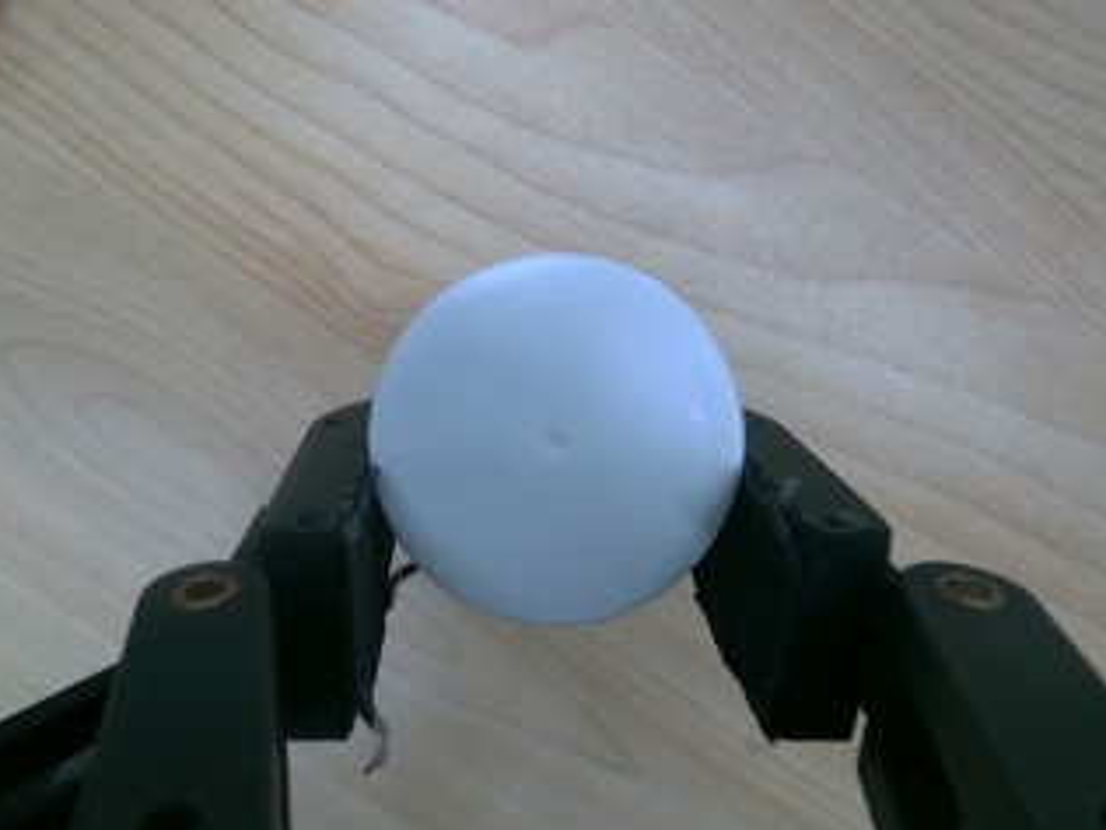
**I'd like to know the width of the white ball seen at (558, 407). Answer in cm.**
4.1 centimetres or so.

